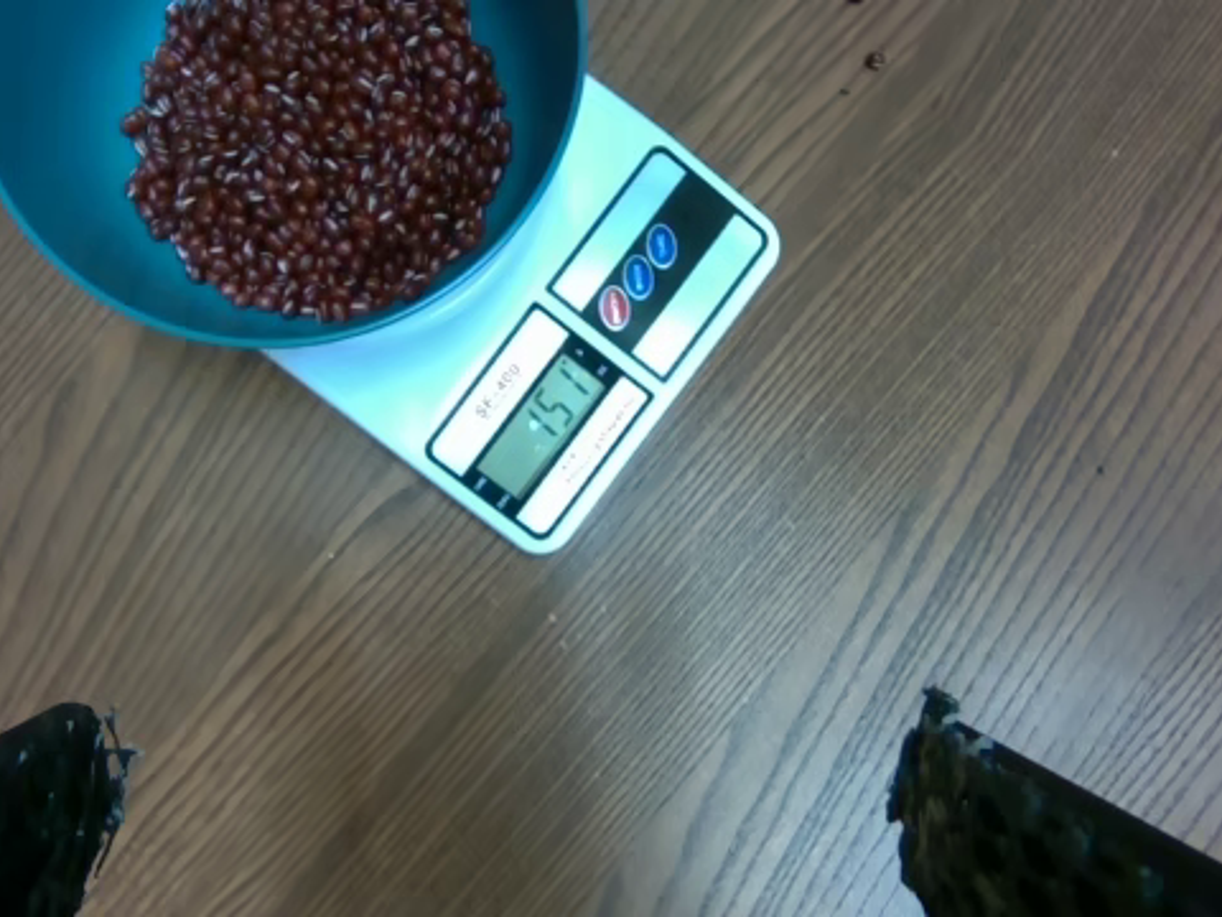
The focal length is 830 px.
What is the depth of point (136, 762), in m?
0.31
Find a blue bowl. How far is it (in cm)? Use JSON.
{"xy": [49, 52], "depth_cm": 24.5}
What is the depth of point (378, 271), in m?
0.27
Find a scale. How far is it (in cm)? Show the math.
Position in the image: (515, 390)
Endpoints: (407, 463), (660, 131)
Size in the image = sqrt((660 - 407)**2 + (463 - 131)**2) = 417 px
Physical size ~ 15.2 cm
Depth = focal length * physical size / size in the image = 830 * 15.2 / 417 = 30.3 cm
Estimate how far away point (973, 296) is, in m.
0.32
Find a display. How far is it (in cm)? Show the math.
Position in the image: (530, 441)
Endpoints: (498, 485), (583, 371)
Size in the image = sqrt((583 - 498)**2 + (485 - 371)**2) = 142 px
Physical size ~ 5.2 cm
Depth = focal length * physical size / size in the image = 830 * 5.2 / 142 = 30.4 cm
